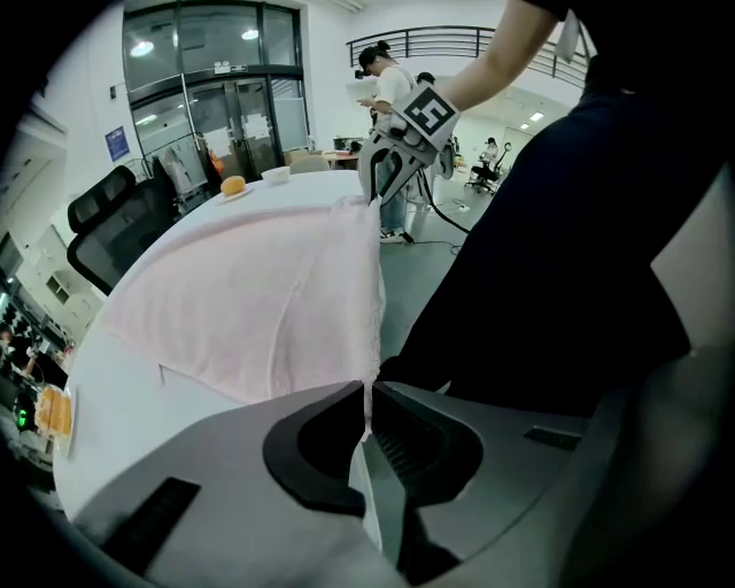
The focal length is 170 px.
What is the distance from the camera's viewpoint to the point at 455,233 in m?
1.720

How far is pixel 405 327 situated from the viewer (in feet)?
3.281

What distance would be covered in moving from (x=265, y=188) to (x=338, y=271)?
0.538m

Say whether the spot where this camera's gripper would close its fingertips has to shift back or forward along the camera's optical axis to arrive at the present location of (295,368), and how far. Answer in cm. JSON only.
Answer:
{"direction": "forward", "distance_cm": 2.6}

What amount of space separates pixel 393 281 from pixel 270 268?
1086mm

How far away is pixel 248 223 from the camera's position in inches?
11.63

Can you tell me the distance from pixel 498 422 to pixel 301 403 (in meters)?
0.083

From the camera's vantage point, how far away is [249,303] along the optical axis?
0.168 meters

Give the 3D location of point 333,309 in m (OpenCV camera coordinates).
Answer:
(-0.033, 0.015, 0.163)

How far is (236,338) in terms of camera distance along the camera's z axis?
0.143 m

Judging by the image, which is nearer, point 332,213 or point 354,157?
point 332,213

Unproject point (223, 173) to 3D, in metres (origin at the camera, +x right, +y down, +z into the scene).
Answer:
(-2.697, -2.253, 2.272)

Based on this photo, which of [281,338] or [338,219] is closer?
[281,338]

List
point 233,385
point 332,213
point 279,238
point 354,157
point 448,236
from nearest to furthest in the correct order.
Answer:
point 233,385
point 279,238
point 332,213
point 354,157
point 448,236

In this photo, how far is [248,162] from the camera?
2.567m

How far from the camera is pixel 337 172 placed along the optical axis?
0.574 m

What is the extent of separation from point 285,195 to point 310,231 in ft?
0.857

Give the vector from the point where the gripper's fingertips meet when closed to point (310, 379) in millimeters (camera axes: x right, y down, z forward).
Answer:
(-55, 18, 22)

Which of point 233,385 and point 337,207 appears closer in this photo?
point 233,385

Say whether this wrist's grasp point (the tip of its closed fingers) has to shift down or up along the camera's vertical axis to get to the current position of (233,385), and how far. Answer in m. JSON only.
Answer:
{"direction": "down", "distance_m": 0.032}

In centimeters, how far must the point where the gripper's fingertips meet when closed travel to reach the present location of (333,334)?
5.8

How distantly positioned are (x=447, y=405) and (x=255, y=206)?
527 mm

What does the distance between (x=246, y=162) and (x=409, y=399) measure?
438.3cm

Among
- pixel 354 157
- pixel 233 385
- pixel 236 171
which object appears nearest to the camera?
pixel 233 385

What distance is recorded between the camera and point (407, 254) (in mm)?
1462

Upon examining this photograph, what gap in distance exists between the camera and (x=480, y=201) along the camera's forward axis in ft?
8.210

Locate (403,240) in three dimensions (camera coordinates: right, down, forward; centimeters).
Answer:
(34.5, -51.5, 160.1)
